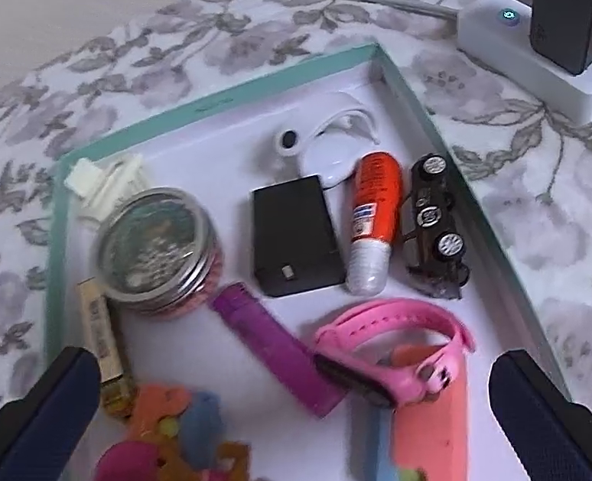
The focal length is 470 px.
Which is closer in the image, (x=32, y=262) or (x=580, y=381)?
(x=580, y=381)

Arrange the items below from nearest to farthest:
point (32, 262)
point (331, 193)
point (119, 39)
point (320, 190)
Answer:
point (320, 190)
point (331, 193)
point (32, 262)
point (119, 39)

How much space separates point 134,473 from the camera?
0.152 m

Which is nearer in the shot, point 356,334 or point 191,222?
point 356,334

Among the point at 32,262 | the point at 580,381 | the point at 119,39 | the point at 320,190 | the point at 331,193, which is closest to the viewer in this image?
the point at 580,381

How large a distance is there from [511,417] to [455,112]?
226 millimetres

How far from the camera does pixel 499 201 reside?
0.787 ft

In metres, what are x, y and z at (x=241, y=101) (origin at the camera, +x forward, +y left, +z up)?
(0.298, 0.036, 0.091)

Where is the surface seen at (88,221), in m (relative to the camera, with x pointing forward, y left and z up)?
(0.300, 0.142, 0.012)

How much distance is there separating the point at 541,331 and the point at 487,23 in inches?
8.36

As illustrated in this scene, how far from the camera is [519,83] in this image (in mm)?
277

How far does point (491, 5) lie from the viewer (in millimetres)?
282

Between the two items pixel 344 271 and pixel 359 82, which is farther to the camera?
pixel 359 82

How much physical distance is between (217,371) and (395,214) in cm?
11.7

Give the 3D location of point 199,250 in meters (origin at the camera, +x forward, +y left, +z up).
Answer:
(0.225, 0.047, -0.005)

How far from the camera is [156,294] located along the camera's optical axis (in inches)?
8.58

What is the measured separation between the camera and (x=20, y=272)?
0.967 feet

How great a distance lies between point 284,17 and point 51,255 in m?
0.267

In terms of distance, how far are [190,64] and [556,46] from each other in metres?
0.276

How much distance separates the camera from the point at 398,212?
0.230m

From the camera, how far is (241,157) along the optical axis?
0.293 metres

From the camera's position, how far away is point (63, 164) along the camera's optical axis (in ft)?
0.964
